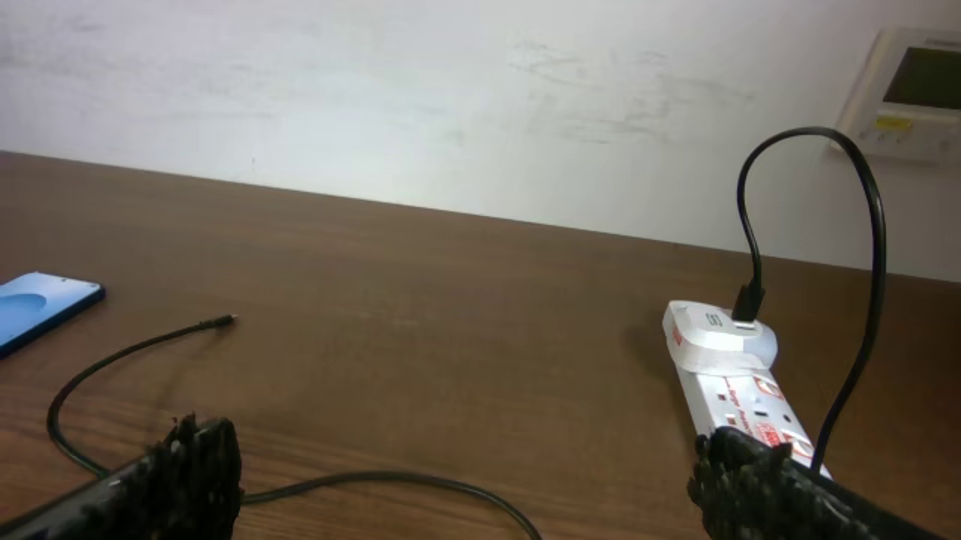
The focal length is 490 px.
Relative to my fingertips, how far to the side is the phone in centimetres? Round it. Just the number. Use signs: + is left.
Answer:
35
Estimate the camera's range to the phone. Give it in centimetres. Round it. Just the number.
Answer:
38
